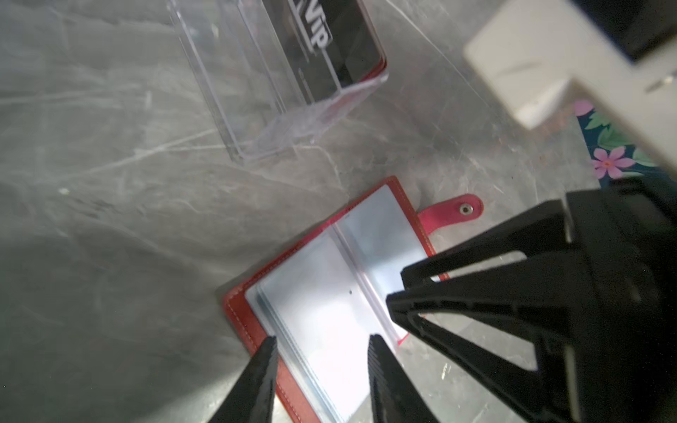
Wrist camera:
**Question:** Which side would I find the red card holder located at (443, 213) on relative to my fingers, left or right?
**Answer:** Right.

**Question:** How far forward along the approach axis does the red card holder sit relative to the gripper's fingertips? In centimetres, please.
**Answer:** ~11.4 centimetres.

